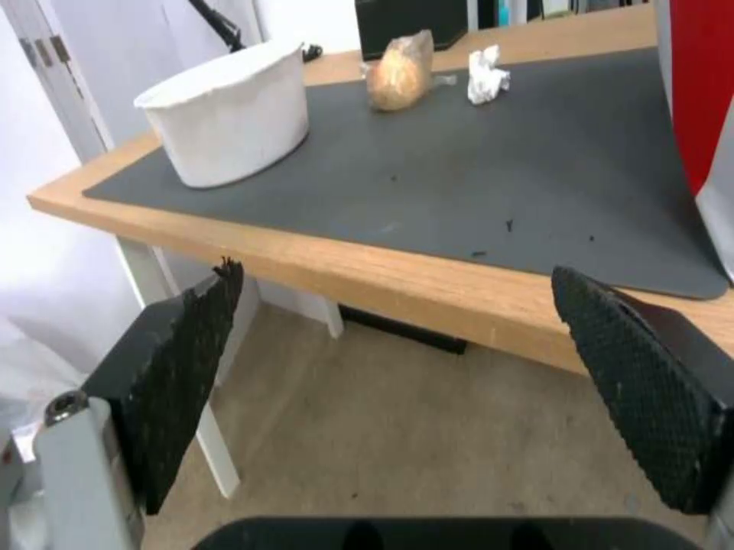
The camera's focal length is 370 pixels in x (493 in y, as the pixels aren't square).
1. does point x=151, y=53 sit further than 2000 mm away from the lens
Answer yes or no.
no
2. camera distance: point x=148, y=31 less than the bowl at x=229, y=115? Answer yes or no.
no
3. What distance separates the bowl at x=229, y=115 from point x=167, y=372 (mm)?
It's about 391 mm.
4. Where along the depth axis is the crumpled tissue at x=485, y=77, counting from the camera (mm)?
That's 457 mm.
